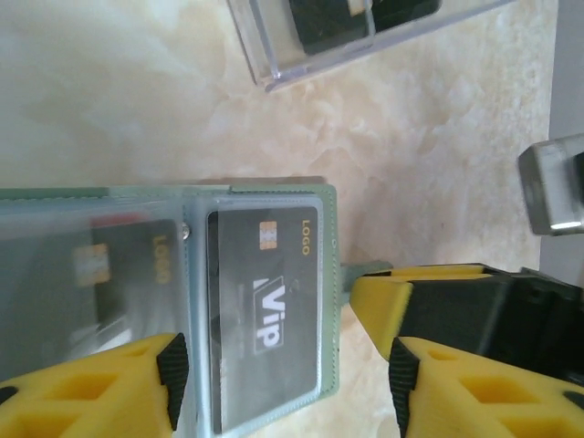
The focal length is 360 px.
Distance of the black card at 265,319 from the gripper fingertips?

5.6 centimeters in a straight line.

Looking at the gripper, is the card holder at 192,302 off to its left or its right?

It's left for the card holder at 192,302.

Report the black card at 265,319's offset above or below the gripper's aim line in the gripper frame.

Move 3.0 centimeters down.

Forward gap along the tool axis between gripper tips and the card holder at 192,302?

3.1 centimeters or so.

